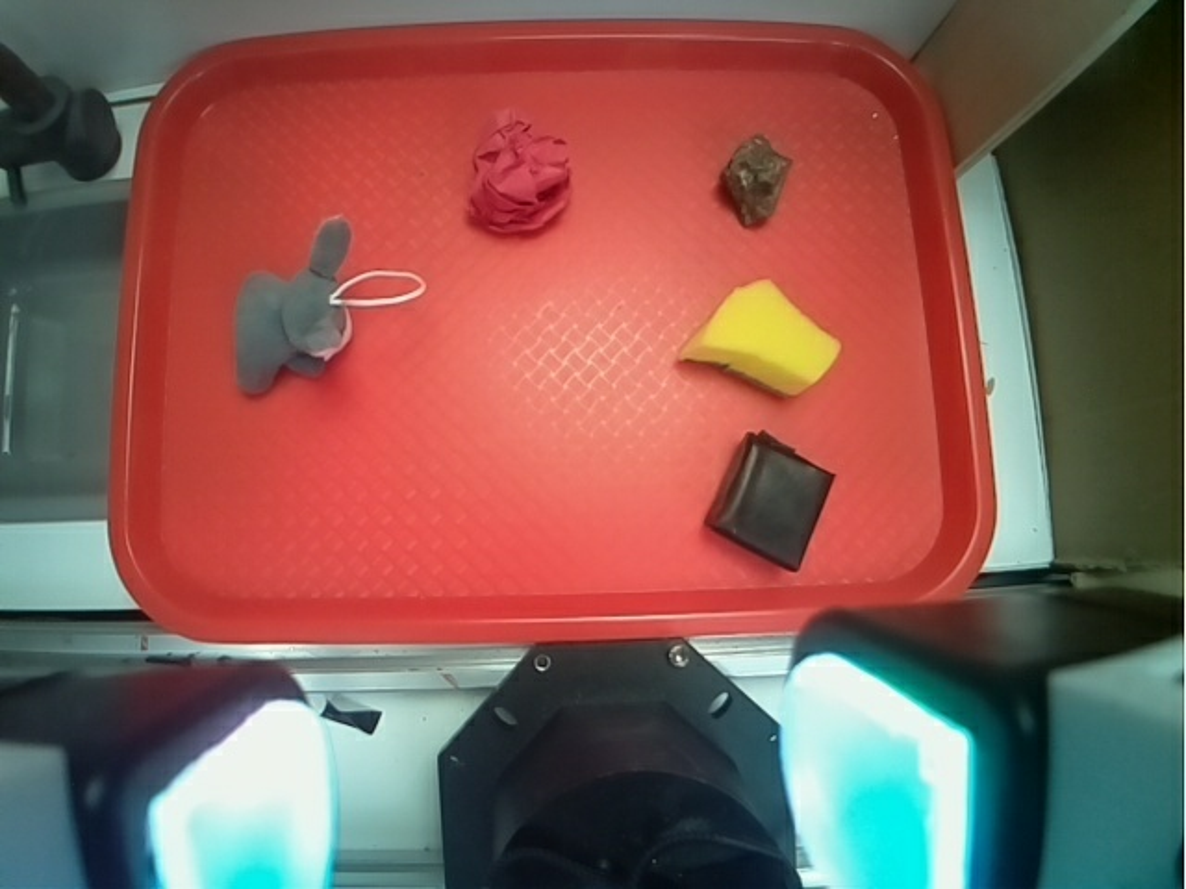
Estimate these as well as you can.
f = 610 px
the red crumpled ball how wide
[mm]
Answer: 45 mm
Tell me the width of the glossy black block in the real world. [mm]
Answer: 45 mm
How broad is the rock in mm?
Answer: 31 mm
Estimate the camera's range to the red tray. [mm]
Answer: 288 mm
